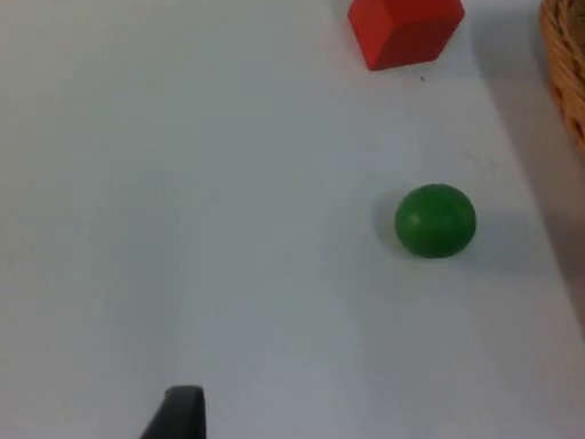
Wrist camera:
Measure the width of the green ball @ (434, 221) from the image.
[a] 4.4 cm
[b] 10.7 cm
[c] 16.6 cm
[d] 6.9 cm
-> a
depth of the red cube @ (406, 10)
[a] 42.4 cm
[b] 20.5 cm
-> a
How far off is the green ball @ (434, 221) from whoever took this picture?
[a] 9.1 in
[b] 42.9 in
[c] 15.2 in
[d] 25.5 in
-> c
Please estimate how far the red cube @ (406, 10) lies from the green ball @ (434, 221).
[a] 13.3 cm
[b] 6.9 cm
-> a
